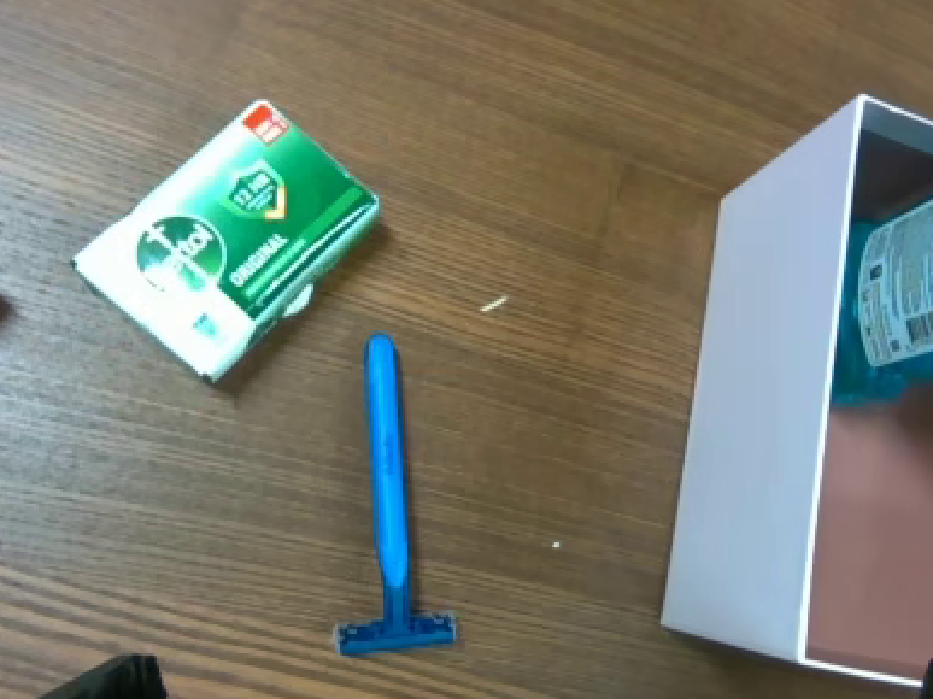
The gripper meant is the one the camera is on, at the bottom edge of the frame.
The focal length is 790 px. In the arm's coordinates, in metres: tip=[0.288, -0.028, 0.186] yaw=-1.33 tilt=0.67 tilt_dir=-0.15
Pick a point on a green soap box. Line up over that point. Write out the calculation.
Green soap box: at (223, 247)
Spot straight below the gripper: (383, 595)
Error right in the image ~ -0.059 m
Error up in the image ~ 0.115 m
Image right, in the arm's axes = (cos(yaw), sin(yaw)) = (cos(-1.33), sin(-1.33)) = (0.238, -0.971)
Image up, in the arm's axes = (-sin(yaw), cos(yaw)) = (0.971, 0.238)
Move = error right * image right + error up * image up = -0.059 * (0.238, -0.971) + 0.115 * (0.971, 0.238) = (0.098, 0.085) m
Goal = tip + move = (0.288, -0.028) + (0.098, 0.085) = (0.386, 0.057) m
Length of the move = sqrt(0.098**2 + 0.085**2) = 0.130 m
Already lined up (within 0.02 m)? 0.130 >= 0.02, so no
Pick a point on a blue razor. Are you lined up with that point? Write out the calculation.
Blue razor: at (406, 630)
Spot straight below the gripper: (383, 595)
Error right in the image ~ 0.009 m
Error up in the image ~ -0.011 m
Image right, in the arm's axes = (cos(yaw), sin(yaw)) = (cos(-1.33), sin(-1.33)) = (0.238, -0.971)
Image up, in the arm's axes = (-sin(yaw), cos(yaw)) = (0.971, 0.238)
Move = error right * image right + error up * image up = 0.009 * (0.238, -0.971) + (-0.011) * (0.971, 0.238) = (-0.009, -0.011) m
Goal = tip + move = (0.288, -0.028) + (-0.009, -0.011) = (0.279, -0.039) m
Length of the move = sqrt((-0.009)**2 + (-0.011)**2) = 0.014 m
Lined up (within 0.02 m)? 0.014 < 0.02, so yes
